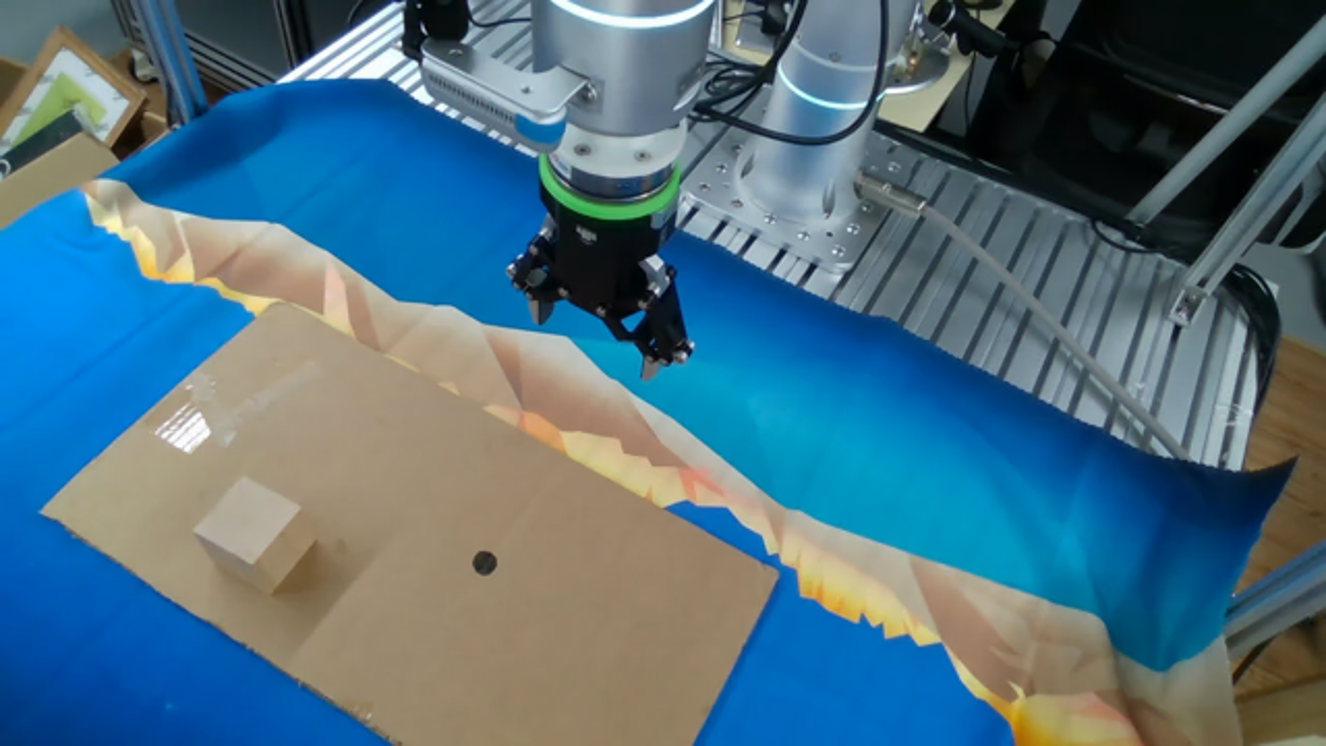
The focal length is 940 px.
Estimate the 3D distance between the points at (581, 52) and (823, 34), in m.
0.545
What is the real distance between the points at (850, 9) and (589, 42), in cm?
53.6
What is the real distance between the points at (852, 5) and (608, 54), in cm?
53.0
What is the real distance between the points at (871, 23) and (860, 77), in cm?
6.3
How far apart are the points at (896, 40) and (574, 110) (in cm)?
56.9
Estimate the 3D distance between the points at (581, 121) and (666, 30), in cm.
7.2
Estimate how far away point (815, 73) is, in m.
0.996
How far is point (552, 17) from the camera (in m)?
0.488
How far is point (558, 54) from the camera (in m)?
0.501
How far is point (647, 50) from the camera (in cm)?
49.0
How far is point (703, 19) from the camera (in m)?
0.505
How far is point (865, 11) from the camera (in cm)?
93.0
